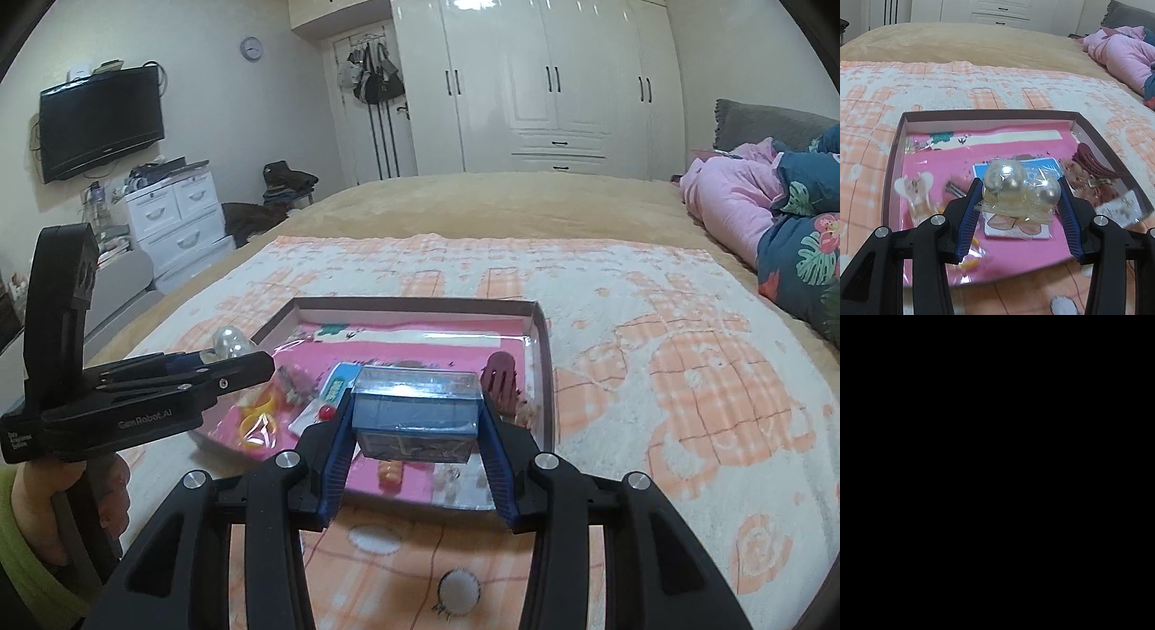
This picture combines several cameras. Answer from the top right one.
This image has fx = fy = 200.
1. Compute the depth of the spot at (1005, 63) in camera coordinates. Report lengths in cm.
58.6 cm
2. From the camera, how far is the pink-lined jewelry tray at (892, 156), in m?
0.202 m
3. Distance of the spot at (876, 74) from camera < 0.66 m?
Yes
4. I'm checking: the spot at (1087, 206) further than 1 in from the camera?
Yes
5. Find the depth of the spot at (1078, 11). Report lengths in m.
2.074 m
